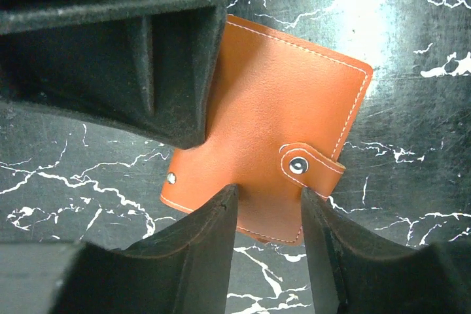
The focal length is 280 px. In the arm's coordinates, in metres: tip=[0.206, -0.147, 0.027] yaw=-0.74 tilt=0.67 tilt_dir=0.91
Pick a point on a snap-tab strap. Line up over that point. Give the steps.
Snap-tab strap: pixel (311, 170)
Spot straight below the gripper: (267, 192)
Offset right in the picture ≈ 0.022 m
Offset up in the picture ≈ 0.013 m
Picture right, in the arm's axes = (cos(yaw), sin(yaw)) = (cos(-0.74), sin(-0.74)) = (0.738, -0.674)
Picture up, in the arm's axes = (-sin(yaw), cos(yaw)) = (0.674, 0.738)
Move = offset right * picture right + offset up * picture up = 0.022 * (0.738, -0.674) + 0.013 * (0.674, 0.738) = (0.025, -0.005) m
Target = tip + move = (0.206, -0.147) + (0.025, -0.005) = (0.231, -0.152) m
Length of the move = sqrt(0.025^2 + (-0.005)^2) = 0.025 m
Lined up before the move (within 0.02 m)? 0.025 >= 0.02, so no
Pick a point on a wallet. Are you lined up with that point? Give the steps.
Wallet: pixel (290, 86)
Spot straight below the gripper: (267, 192)
Offset right in the picture ≈ 0.012 m
Offset up in the picture ≈ 0.054 m
Picture right, in the arm's axes = (cos(yaw), sin(yaw)) = (cos(-0.74), sin(-0.74)) = (0.738, -0.674)
Picture up, in the arm's axes = (-sin(yaw), cos(yaw)) = (0.674, 0.738)
Move = offset right * picture right + offset up * picture up = 0.012 * (0.738, -0.674) + 0.054 * (0.674, 0.738) = (0.045, 0.032) m
Target = tip + move = (0.206, -0.147) + (0.045, 0.032) = (0.251, -0.115) m
Length of the move = sqrt(0.045^2 + 0.032^2) = 0.055 m
Lined up (within 0.02 m)? 0.055 >= 0.02, so no
